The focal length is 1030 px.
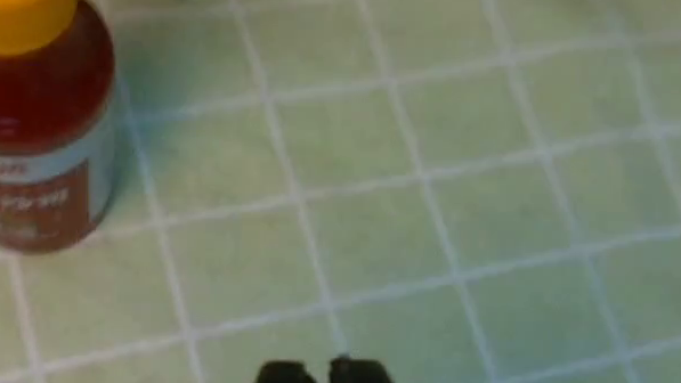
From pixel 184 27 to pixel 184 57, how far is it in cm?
1.2

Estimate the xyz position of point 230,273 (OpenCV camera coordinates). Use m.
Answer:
(-0.036, 0.027, 0.341)

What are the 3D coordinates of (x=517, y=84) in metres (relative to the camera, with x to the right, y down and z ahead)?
(0.067, -0.040, 0.392)

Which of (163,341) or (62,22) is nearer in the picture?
(62,22)

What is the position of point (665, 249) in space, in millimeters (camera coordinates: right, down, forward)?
(118, 21, 380)

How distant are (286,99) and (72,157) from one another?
0.118 meters

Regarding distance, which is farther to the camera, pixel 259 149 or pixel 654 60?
pixel 654 60

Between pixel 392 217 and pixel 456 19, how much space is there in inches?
3.46

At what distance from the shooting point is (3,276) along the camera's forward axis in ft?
1.066

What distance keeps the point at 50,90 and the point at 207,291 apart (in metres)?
0.115

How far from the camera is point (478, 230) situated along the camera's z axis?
1.203ft

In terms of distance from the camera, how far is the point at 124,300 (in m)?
0.330

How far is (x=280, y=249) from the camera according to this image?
1.141 feet

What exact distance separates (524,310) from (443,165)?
0.059m

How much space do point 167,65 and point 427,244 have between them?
112 millimetres

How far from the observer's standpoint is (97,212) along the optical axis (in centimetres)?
32.3

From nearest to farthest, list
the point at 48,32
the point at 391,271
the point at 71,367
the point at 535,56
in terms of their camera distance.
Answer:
the point at 48,32
the point at 71,367
the point at 391,271
the point at 535,56

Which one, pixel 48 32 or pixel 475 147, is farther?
pixel 475 147

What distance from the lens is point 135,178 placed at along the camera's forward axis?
346 mm

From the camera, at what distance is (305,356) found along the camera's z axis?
33.7 centimetres

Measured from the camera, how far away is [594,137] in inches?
15.39

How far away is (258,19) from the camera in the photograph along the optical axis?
14.92 inches

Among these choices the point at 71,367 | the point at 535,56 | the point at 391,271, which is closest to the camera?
the point at 71,367
